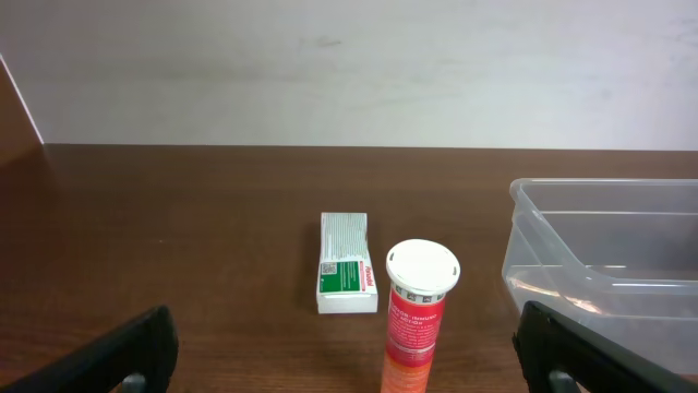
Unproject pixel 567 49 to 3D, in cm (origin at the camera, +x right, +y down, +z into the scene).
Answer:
(33.7, -22.8, 54.3)

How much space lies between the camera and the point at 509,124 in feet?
1.980

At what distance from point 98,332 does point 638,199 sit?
0.479 meters

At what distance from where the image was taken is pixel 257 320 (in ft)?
0.991

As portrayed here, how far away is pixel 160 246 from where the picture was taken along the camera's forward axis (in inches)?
15.19

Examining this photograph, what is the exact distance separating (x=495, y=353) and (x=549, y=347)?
22.6cm

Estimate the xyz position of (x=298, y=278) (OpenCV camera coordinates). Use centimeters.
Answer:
(-5.0, 7.9, 34.5)

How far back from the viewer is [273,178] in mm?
519

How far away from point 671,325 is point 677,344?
2.4cm

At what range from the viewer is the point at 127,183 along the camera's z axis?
502 millimetres

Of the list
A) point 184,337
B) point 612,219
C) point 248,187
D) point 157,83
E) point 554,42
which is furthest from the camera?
point 157,83

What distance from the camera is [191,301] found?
12.52 inches

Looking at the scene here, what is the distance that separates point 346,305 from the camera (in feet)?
0.984

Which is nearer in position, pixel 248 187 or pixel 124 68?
pixel 248 187

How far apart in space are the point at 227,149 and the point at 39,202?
26.3 cm

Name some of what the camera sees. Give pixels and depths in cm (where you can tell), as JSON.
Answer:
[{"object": "white cap", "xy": [423, 265], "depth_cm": 16.2}, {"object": "green band", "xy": [347, 277]}]

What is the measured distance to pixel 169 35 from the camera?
536mm

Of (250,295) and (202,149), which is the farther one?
(202,149)
